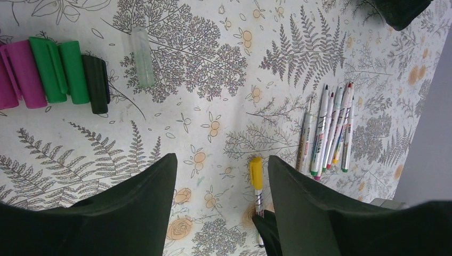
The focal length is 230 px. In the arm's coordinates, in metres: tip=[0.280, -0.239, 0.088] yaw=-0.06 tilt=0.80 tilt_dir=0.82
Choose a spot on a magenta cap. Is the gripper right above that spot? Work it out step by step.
Magenta cap: at (21, 74)
Where the gripper would land: (176, 129)
Error right in the picture: about -0.100 m
Error up in the picture: about 0.054 m
Picture right, in the arm's axes = (cos(yaw), sin(yaw)) = (cos(-0.06), sin(-0.06)) = (0.998, -0.060)
Picture up, in the arm's axes = (-sin(yaw), cos(yaw)) = (0.060, 0.998)
Move = error right * picture right + error up * picture up = -0.100 * (0.998, -0.060) + 0.054 * (0.060, 0.998) = (-0.097, 0.060) m
New position = tip + move = (0.280, -0.239) + (-0.097, 0.060) = (0.183, -0.179) m
Length of the move = sqrt((-0.097)^2 + 0.060^2) = 0.114 m
Lined up (within 0.02 m)? 0.114 >= 0.02, so no
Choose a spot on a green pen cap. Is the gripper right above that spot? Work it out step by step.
Green pen cap: at (44, 49)
Where the gripper would land: (176, 129)
Error right in the picture: about -0.086 m
Error up in the picture: about 0.069 m
Picture right, in the arm's axes = (cos(yaw), sin(yaw)) = (cos(-0.06), sin(-0.06)) = (0.998, -0.060)
Picture up, in the arm's axes = (-sin(yaw), cos(yaw)) = (0.060, 0.998)
Move = error right * picture right + error up * picture up = -0.086 * (0.998, -0.060) + 0.069 * (0.060, 0.998) = (-0.082, 0.074) m
New position = tip + move = (0.280, -0.239) + (-0.082, 0.074) = (0.198, -0.165) m
Length of the move = sqrt((-0.082)^2 + 0.074^2) = 0.110 m
Lined up (within 0.02 m)? 0.110 >= 0.02, so no
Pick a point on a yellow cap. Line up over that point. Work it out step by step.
Yellow cap: at (256, 173)
Where the gripper would land: (176, 129)
Error right in the picture: about 0.096 m
Error up in the picture: about -0.069 m
Picture right, in the arm's axes = (cos(yaw), sin(yaw)) = (cos(-0.06), sin(-0.06)) = (0.998, -0.060)
Picture up, in the arm's axes = (-sin(yaw), cos(yaw)) = (0.060, 0.998)
Move = error right * picture right + error up * picture up = 0.096 * (0.998, -0.060) + (-0.069) * (0.060, 0.998) = (0.092, -0.075) m
New position = tip + move = (0.280, -0.239) + (0.092, -0.075) = (0.372, -0.314) m
Length of the move = sqrt(0.092^2 + (-0.075)^2) = 0.119 m
Already lined up (within 0.02 m)? 0.119 >= 0.02, so no
